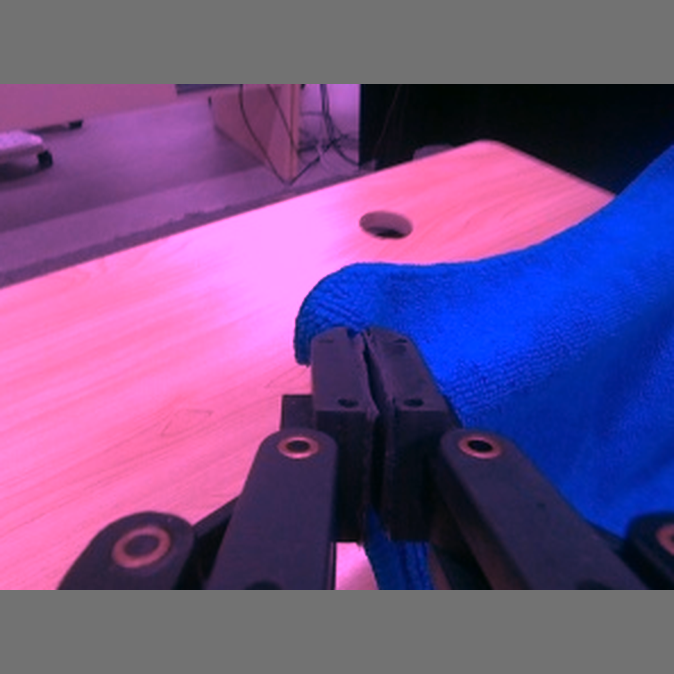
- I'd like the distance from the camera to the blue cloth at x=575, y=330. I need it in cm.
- approximately 16.5 cm
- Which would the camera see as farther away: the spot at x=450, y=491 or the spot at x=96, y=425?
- the spot at x=96, y=425
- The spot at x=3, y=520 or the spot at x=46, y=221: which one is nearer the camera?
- the spot at x=3, y=520
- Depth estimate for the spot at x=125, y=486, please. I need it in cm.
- approximately 25.1 cm
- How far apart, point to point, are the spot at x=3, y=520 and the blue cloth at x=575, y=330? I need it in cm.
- approximately 26.8 cm
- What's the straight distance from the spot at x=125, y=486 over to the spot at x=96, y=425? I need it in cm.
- approximately 4.6 cm
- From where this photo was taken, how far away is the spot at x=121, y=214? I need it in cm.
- approximately 147.5 cm
